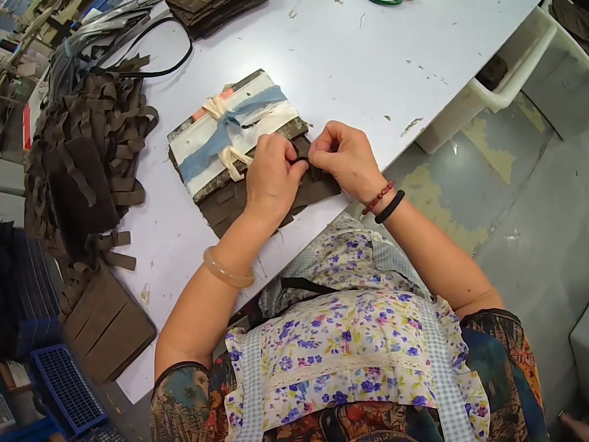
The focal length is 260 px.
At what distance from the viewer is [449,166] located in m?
1.00

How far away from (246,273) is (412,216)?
0.21 metres

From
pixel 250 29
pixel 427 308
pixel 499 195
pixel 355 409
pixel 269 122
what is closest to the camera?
pixel 355 409

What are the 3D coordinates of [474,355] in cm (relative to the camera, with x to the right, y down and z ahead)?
(16.3, 11.3, 16.6)

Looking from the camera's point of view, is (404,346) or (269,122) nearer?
(404,346)

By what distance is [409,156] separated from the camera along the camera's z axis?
978 mm

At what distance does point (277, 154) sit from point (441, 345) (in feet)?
0.90

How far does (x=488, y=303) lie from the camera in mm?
238

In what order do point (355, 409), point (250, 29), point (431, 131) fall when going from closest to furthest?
point (355, 409)
point (250, 29)
point (431, 131)

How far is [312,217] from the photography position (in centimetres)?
35.0

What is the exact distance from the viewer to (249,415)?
186 mm

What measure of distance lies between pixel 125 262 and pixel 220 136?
0.982ft

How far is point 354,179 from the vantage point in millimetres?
282

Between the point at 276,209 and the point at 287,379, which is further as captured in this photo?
the point at 276,209

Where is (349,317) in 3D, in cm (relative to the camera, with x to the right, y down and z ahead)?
(5.3, 9.1, 23.3)

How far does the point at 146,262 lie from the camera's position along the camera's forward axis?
40.5 centimetres

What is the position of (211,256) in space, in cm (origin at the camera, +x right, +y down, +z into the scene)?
(-9.9, 4.2, 29.7)

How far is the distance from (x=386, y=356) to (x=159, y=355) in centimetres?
26.3

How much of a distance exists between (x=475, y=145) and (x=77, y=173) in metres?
1.43

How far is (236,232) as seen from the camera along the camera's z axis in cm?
30.1

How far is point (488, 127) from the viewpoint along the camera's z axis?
0.96 m

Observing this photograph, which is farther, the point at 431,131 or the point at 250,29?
the point at 431,131

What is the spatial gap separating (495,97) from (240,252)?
68.4 centimetres
